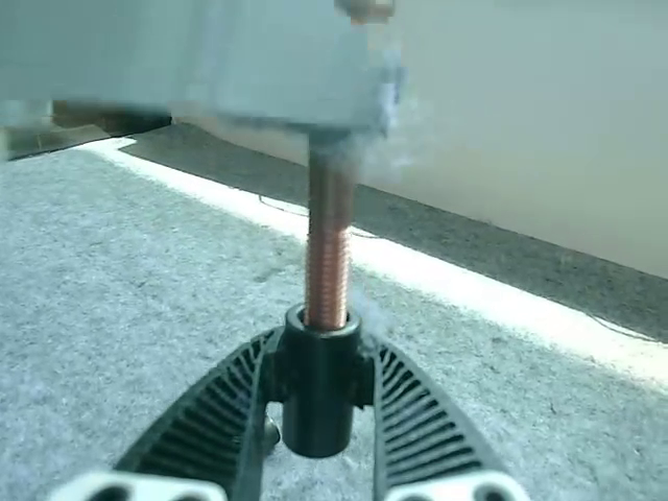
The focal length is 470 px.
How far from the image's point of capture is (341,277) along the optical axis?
0.352ft

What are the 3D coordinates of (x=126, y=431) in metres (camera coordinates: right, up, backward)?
(-0.120, -0.099, -0.259)

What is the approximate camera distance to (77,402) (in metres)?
0.274

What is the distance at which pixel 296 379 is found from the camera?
11.3cm

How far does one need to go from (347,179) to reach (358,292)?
0.283m

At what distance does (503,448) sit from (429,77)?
0.362 m

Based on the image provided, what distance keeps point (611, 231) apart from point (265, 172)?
390 millimetres

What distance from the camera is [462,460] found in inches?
3.13

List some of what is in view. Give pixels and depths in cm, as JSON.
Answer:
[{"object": "sleeve", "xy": [318, 381], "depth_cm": 11.1}]

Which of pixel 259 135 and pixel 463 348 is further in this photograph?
pixel 259 135

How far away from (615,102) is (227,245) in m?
0.358

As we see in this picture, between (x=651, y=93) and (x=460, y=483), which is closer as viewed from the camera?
(x=460, y=483)

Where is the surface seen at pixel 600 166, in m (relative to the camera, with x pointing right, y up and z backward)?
(0.227, 0.076, -0.421)

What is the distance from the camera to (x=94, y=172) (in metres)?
0.573

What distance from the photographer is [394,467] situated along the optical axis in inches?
3.14

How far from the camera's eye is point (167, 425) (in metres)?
0.086

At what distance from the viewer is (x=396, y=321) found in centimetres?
35.1

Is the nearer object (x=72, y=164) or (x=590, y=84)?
(x=590, y=84)
